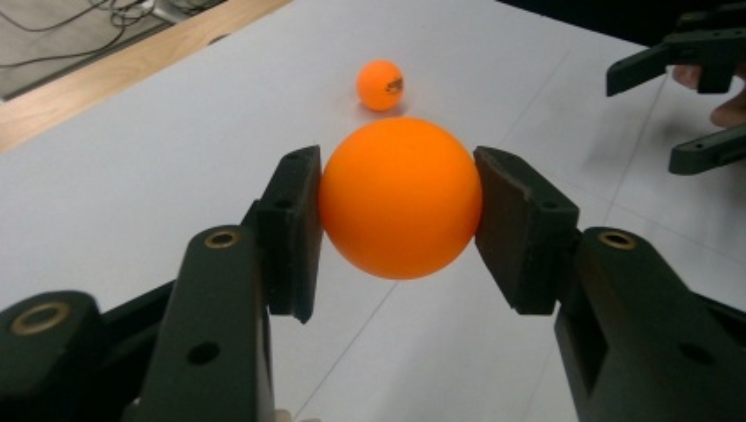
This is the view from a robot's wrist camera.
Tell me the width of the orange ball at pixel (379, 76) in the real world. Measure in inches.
1.5 in
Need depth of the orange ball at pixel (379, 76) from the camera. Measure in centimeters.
30.3 cm
